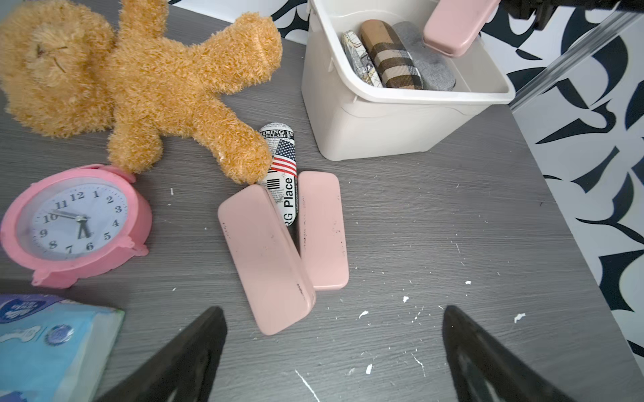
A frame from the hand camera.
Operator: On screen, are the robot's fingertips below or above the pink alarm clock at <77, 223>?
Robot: Below.
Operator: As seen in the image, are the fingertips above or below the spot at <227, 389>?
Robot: Above.
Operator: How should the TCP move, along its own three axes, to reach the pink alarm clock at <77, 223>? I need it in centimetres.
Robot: Left by 25.4 cm, down by 4.0 cm and forward by 12.8 cm.
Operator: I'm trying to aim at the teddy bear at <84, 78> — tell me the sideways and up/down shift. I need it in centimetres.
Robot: Left by 26.4 cm and up by 8.2 cm.
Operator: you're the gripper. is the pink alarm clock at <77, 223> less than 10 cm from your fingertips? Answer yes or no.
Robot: No.
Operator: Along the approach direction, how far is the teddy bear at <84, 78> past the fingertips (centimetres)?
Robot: 20.7 cm.
